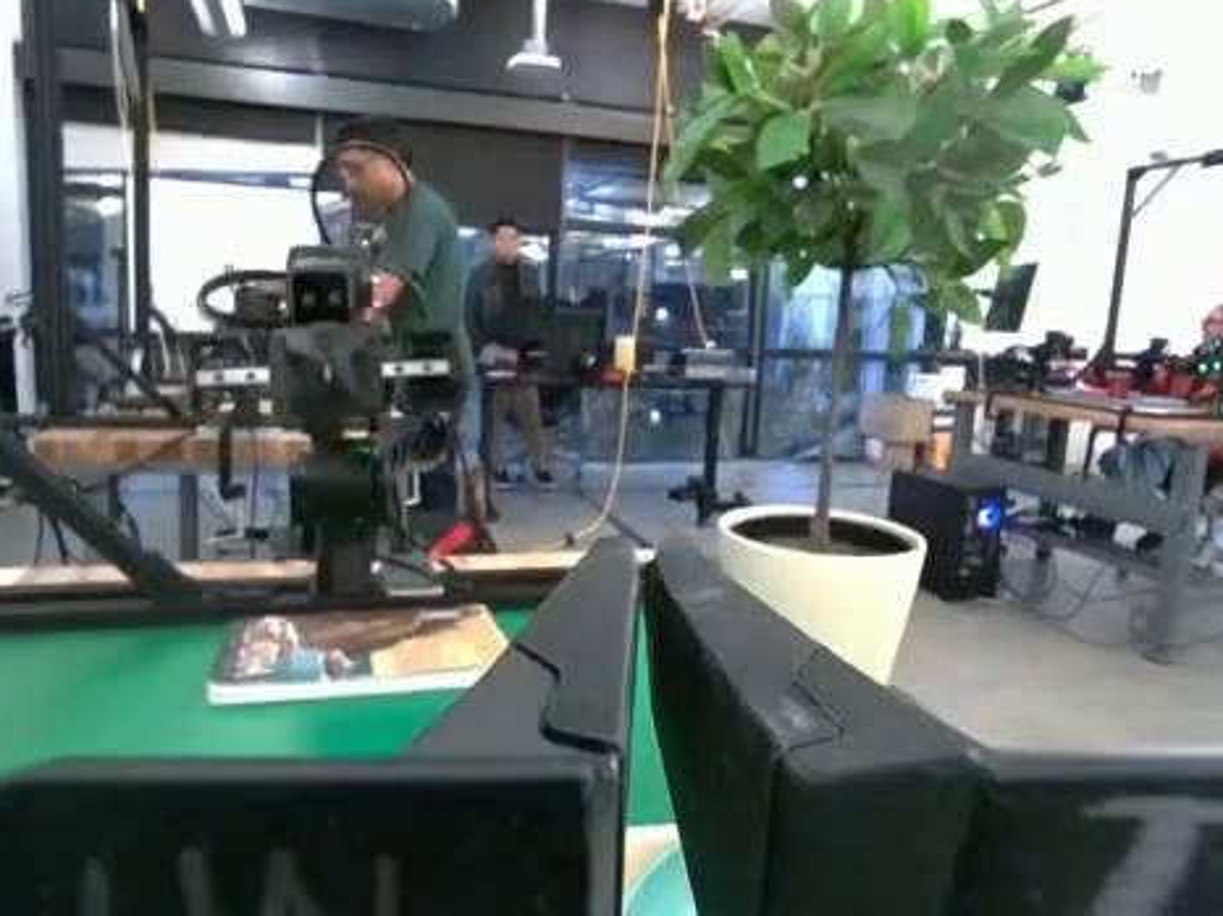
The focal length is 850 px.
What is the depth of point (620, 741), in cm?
6.1
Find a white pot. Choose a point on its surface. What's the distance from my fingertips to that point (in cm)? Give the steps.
Where the fingertips would meet: pixel (662, 589), depth ~ 10.9 cm
White pot: pixel (838, 591), depth ~ 53.6 cm
Forward = object depth - fingertip depth = 53.6 - 10.9 = 42.7 cm
Right of the fingertips ~ 15.3 cm
Down from the fingertips ~ 7.4 cm
Straight-line distance = sqrt(forward**2 + right**2 + down**2) = sqrt(42.7**2 + 15.3**2 + 7.4**2) = 46.0 cm
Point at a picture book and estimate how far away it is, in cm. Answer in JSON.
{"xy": [331, 654], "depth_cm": 70.1}
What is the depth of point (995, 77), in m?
0.449
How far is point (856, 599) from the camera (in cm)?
53.7
